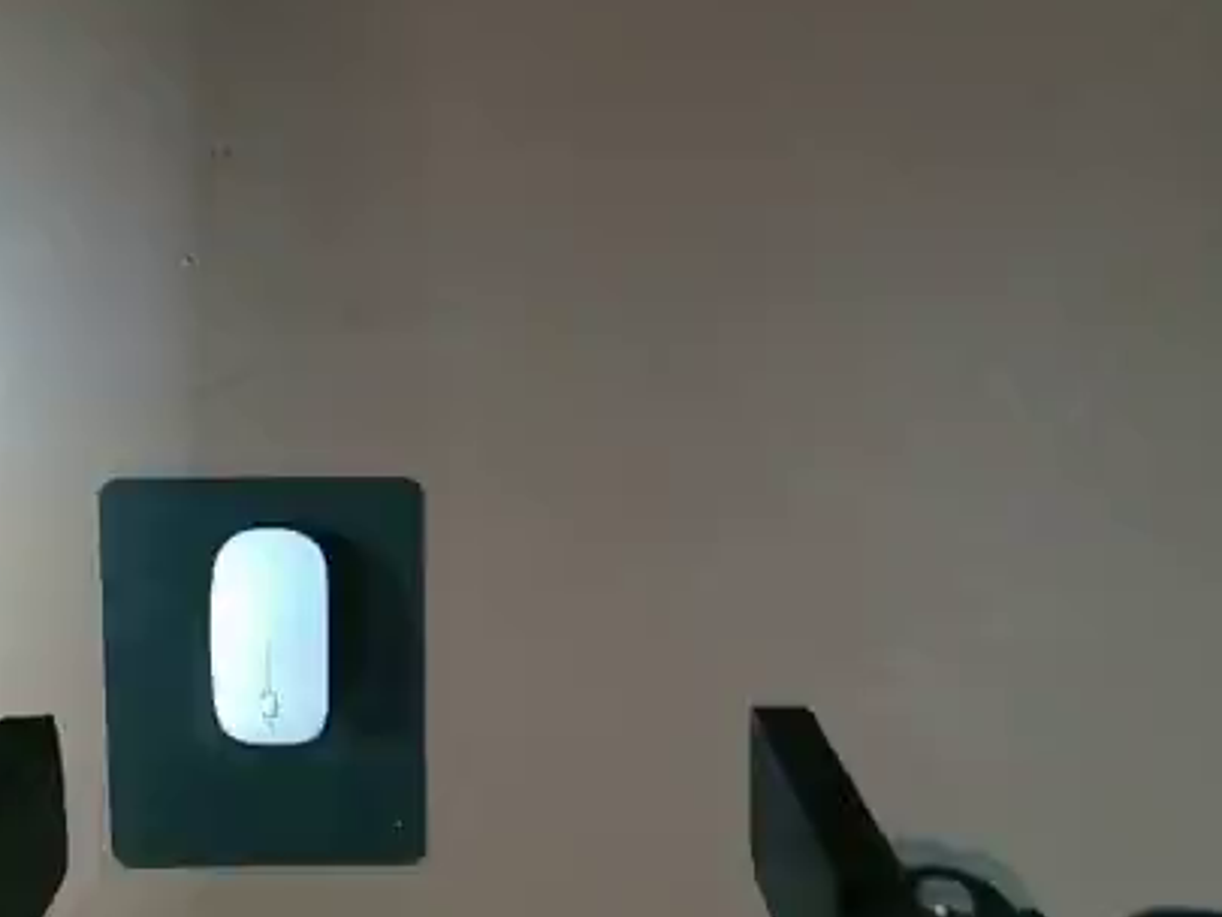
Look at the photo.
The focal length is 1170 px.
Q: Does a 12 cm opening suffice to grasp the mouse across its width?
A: Yes.
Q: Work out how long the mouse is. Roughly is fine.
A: 11 cm.
